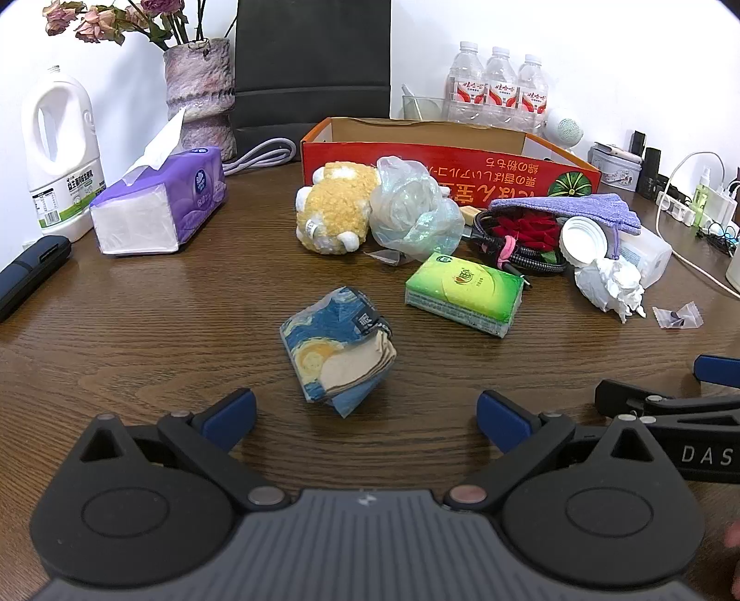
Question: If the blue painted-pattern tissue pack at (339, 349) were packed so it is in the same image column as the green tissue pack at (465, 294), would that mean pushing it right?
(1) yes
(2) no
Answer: 1

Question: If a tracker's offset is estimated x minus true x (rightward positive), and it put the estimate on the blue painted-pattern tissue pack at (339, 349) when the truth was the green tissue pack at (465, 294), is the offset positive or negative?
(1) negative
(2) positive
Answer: 1

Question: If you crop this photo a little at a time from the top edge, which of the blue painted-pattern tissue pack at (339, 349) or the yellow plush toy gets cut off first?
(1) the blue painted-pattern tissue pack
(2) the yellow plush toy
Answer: 2

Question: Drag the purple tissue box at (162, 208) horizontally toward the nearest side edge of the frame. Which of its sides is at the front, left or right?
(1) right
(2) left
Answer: 2

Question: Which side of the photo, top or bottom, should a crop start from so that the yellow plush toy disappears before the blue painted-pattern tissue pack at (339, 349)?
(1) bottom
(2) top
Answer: 2

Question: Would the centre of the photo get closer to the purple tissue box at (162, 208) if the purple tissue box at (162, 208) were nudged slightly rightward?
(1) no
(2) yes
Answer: 2

